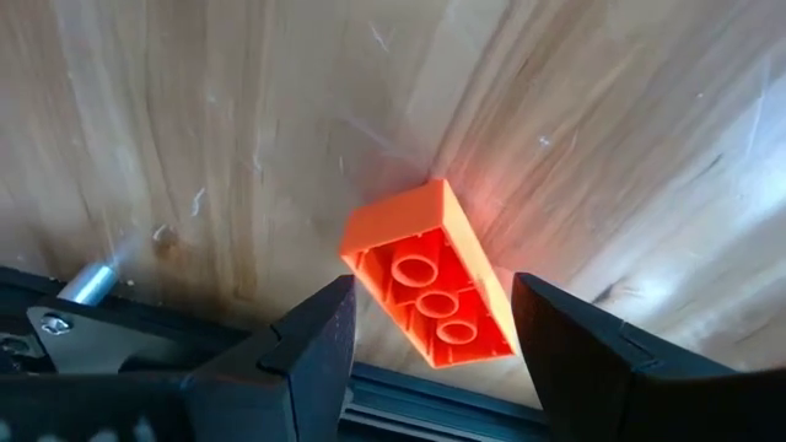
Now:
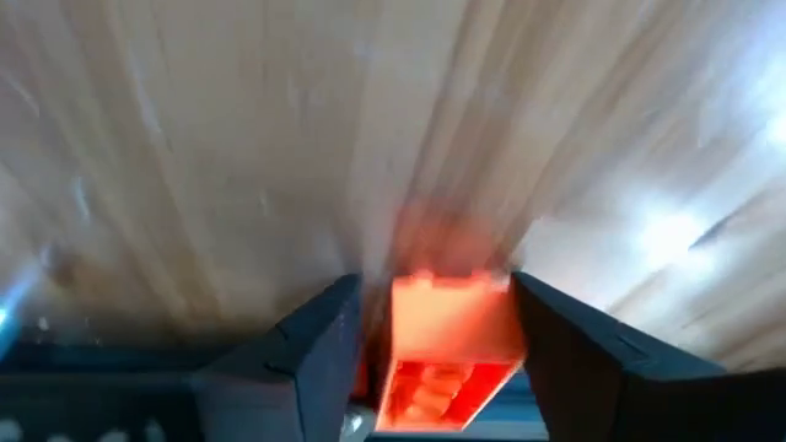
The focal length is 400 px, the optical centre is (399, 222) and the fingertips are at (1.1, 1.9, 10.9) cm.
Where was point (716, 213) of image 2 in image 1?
[605, 281]
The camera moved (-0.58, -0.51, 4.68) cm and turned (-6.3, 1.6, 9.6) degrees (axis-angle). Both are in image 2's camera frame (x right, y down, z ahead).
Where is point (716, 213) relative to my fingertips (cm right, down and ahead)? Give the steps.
Match in image 1: (605, 281)
Lens distortion: small
Without the rotation = (605, 281) rotated by (6.3, -1.6, -9.6) degrees = (593, 203)
Shift in x = 593 - 716 = -123 px
Pixels from centre = 593 - 399 = 194 px
Depth = (focal length * move right - pixels from centre * move ahead) / shift = (400 * (-0.58) - 194 * 4.68) / (-123) = (-232 - 907.92) / (-123) = -1139.92 / (-123) = 9.3 cm
Right of the camera ~ 7.5 cm
Down from the camera ~ -0.2 cm
From the fingertips = (right, down, depth) - fingertips = (7.5, -0.2, 9.3) - (1.1, 1.9, 10.9) = (6.4, -2.1, -1.6) cm
Between the fingers? no
